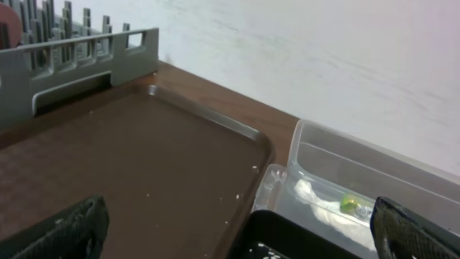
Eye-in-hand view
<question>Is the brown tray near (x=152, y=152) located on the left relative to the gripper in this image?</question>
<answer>Yes</answer>
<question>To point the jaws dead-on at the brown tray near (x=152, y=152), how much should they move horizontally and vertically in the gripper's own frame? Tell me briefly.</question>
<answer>Shift 11.9 cm to the left and 12.5 cm down.</answer>
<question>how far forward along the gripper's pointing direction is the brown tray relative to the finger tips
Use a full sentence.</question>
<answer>Along the tool axis, the brown tray sits beyond the tool tip by 25.4 cm.</answer>
